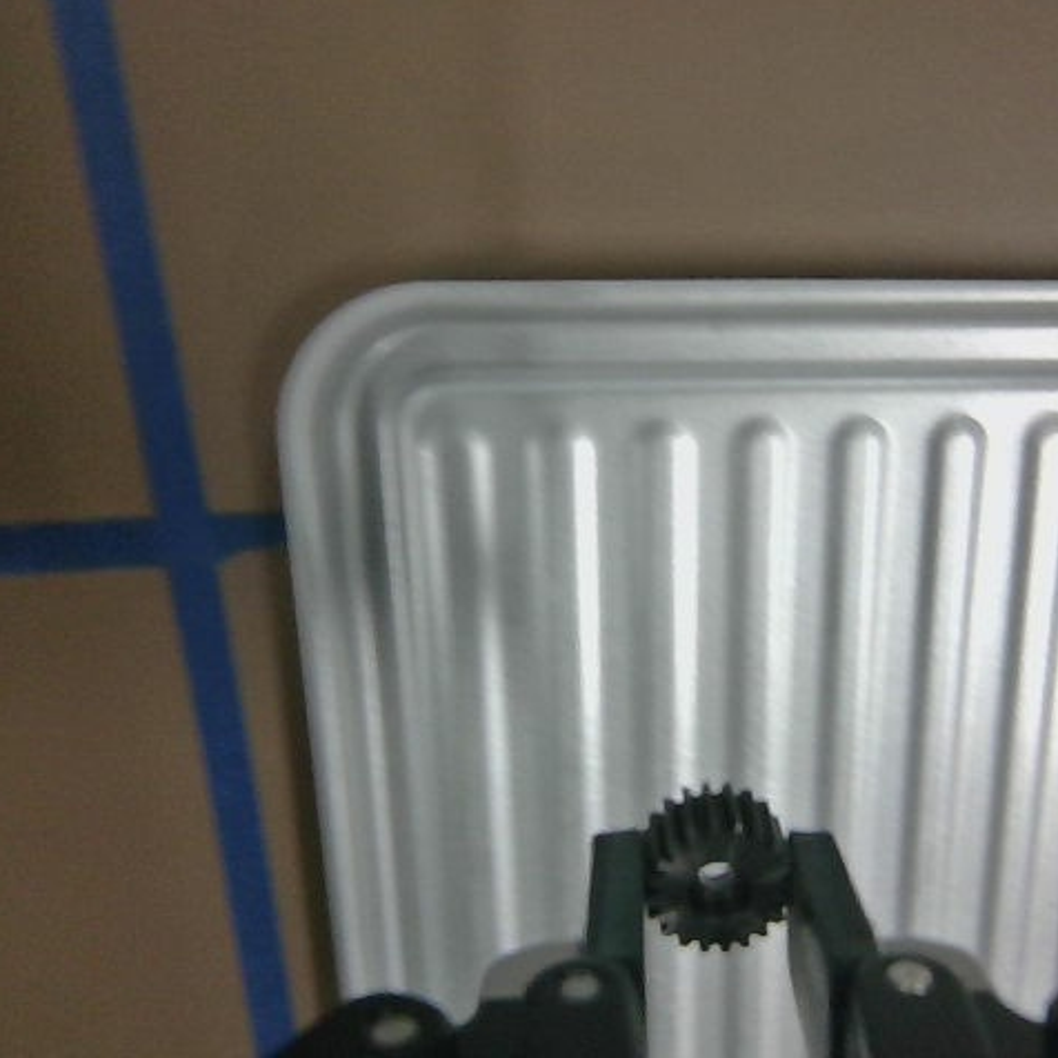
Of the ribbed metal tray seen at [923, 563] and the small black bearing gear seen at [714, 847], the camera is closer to the small black bearing gear.
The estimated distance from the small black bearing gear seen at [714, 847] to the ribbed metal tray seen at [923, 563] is 4 in.
